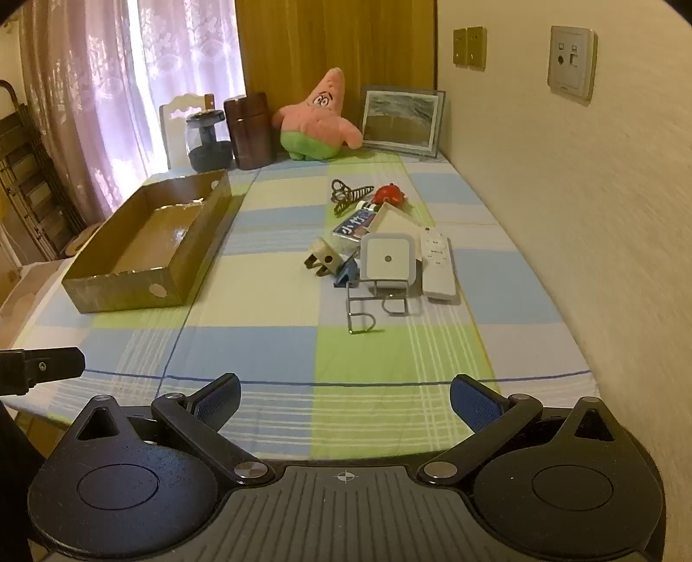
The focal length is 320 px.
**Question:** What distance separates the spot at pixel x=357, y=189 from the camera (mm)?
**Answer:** 552 mm

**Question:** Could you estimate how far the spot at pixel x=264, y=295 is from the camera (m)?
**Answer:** 0.40 m

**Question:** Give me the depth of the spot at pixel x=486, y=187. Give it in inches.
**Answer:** 21 in

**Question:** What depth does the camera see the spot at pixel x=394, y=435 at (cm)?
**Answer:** 25 cm

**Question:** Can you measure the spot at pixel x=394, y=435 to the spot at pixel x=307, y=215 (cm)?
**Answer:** 40 cm

